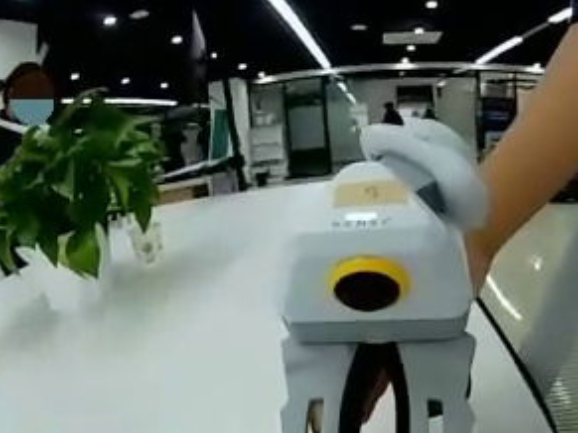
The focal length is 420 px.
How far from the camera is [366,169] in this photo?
0.515 ft

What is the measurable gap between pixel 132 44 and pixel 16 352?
481.4 cm

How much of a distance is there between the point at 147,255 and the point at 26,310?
272 millimetres

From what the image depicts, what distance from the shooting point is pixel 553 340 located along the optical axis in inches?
11.46

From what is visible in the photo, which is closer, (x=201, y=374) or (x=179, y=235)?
(x=201, y=374)

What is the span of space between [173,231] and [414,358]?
1.080m

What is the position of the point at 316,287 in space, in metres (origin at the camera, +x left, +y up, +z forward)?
(-0.010, -0.024, 0.143)

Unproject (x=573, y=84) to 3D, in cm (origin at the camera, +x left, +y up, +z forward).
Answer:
(-18.1, 10.1, 22.6)

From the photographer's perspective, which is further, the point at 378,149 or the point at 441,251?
the point at 378,149

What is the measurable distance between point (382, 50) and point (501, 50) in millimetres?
1777

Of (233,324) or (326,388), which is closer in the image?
(326,388)

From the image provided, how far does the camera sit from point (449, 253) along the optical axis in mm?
135

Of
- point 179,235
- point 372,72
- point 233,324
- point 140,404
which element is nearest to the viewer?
point 140,404

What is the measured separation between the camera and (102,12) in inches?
142.02

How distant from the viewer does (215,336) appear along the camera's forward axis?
1.487 feet

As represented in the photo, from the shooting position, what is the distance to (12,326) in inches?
24.01

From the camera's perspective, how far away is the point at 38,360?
0.459m

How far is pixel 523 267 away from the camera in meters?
2.781

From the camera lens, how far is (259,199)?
4.912 feet

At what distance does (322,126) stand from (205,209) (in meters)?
4.431

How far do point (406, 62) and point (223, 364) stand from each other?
603.1 cm

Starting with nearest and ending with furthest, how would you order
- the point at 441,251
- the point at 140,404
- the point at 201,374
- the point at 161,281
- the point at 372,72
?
1. the point at 441,251
2. the point at 140,404
3. the point at 201,374
4. the point at 161,281
5. the point at 372,72

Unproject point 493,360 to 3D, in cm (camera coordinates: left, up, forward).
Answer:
(-17.7, -12.1, 31.7)
